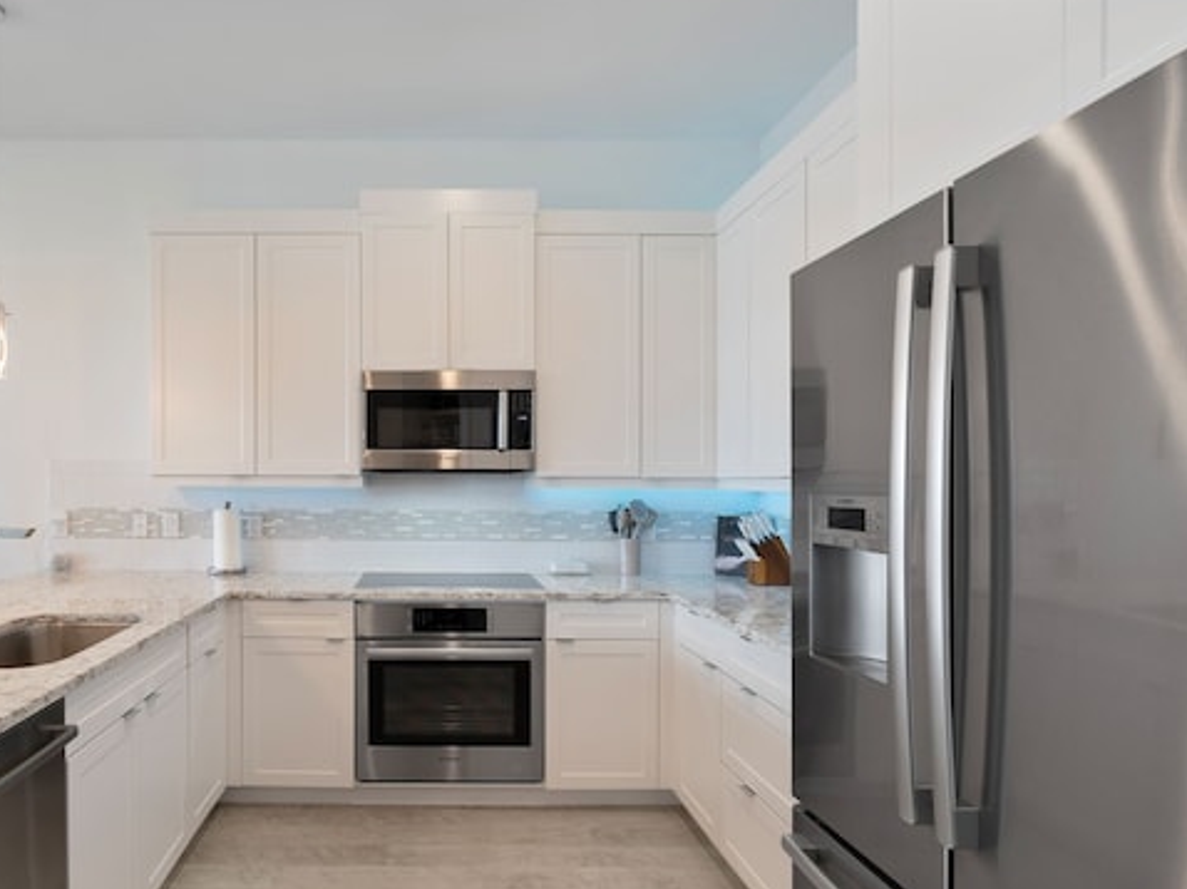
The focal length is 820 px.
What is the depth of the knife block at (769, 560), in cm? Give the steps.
Edge pixels: (771, 535), (771, 586)
True span ≈ 20.8 cm
Span in the image = 586 - 535 = 51 px
Depth = focal length · true span / span in the image = 820 · 20.8 / 51 = 334.4 cm
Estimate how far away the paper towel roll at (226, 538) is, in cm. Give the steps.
Edge pixels: (228, 502), (228, 574)
True span ≈ 32.5 cm
Span in the image = 574 - 502 = 72 px
Depth = focal length · true span / span in the image = 820 · 32.5 / 72 = 370.1 cm
